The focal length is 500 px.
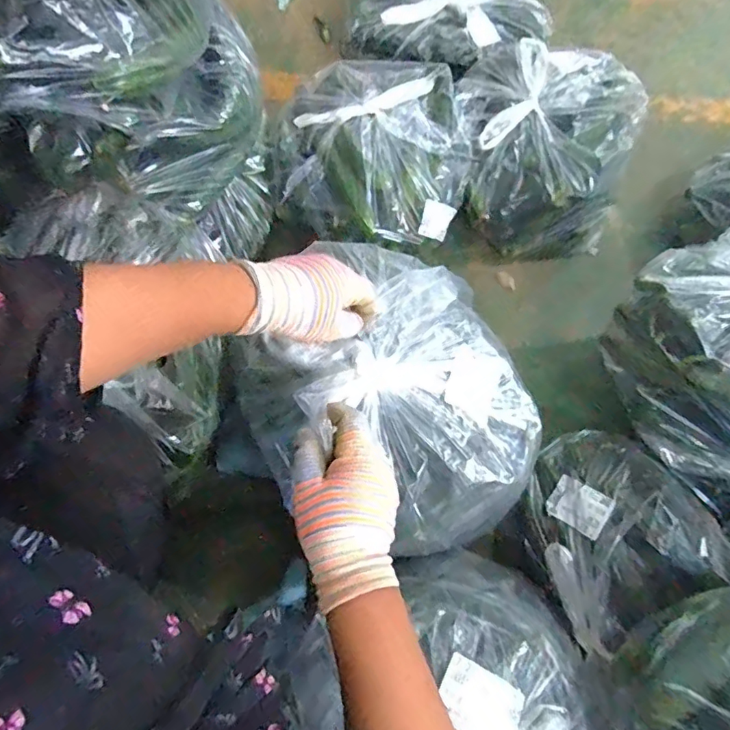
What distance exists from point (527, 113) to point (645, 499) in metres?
0.565

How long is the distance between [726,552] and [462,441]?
0.330 m

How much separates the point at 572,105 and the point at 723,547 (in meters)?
0.621

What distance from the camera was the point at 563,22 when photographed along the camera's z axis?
1033 mm

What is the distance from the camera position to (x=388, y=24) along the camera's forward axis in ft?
2.931

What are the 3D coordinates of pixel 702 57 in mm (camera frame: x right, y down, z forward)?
(708, -644, 1045)

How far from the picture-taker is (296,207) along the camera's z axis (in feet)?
2.408

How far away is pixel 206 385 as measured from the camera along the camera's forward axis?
521 mm

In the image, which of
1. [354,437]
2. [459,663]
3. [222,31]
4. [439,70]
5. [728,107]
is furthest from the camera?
[728,107]

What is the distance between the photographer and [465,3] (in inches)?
35.22

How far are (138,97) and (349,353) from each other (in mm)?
338

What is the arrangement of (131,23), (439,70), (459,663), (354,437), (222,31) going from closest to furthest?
1. (354,437)
2. (459,663)
3. (131,23)
4. (222,31)
5. (439,70)

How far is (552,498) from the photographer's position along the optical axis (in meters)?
0.603

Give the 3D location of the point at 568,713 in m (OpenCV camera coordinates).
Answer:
(0.175, 0.300, 0.429)

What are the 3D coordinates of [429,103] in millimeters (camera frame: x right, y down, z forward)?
(99, -402, 766)

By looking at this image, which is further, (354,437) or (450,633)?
(450,633)

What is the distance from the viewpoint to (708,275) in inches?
20.29

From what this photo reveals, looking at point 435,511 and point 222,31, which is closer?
point 435,511

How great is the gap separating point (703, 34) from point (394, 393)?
1143 mm

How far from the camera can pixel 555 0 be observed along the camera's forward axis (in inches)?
40.86

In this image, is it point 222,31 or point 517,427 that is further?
point 222,31

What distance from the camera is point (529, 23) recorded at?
909 mm

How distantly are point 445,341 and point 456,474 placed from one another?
132 mm
